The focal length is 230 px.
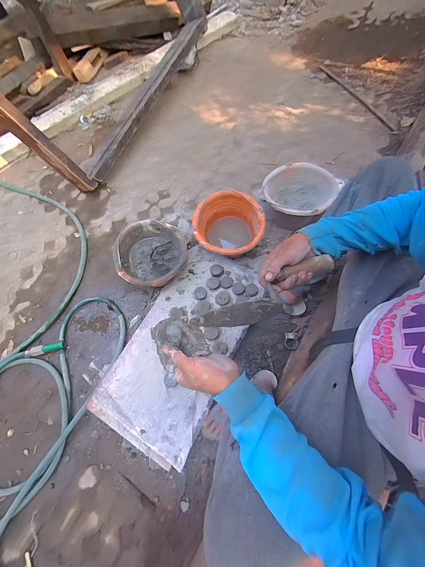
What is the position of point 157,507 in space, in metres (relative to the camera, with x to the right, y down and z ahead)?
(-0.155, 0.631, 0.654)

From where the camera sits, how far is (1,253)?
40.25 inches

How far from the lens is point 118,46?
5.004ft

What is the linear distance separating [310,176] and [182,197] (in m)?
0.546

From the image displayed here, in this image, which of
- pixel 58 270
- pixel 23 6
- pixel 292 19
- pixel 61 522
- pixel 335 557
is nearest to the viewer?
pixel 335 557

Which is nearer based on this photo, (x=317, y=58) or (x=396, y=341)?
(x=396, y=341)

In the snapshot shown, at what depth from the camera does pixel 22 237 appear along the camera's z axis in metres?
1.057

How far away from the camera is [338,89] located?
48.04 inches

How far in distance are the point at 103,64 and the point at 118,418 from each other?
6.846ft

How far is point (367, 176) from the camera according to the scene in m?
0.515

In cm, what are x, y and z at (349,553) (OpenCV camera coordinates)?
(14.4, 28.5, 24.6)

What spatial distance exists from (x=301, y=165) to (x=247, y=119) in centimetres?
60.8

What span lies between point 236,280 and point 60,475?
2.646 ft

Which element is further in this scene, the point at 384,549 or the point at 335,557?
the point at 335,557

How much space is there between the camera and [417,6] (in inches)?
50.05

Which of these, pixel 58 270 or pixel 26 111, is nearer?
pixel 58 270

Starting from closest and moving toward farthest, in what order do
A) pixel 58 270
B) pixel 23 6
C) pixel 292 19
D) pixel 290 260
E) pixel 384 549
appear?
1. pixel 384 549
2. pixel 290 260
3. pixel 58 270
4. pixel 23 6
5. pixel 292 19

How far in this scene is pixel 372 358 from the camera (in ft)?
1.163

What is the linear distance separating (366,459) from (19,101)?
2219 mm

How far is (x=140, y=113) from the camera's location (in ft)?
3.851

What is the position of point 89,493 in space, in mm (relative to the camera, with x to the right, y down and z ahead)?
(-357, 607, 674)

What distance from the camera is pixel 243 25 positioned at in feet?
5.070

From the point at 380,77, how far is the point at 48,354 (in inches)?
77.90
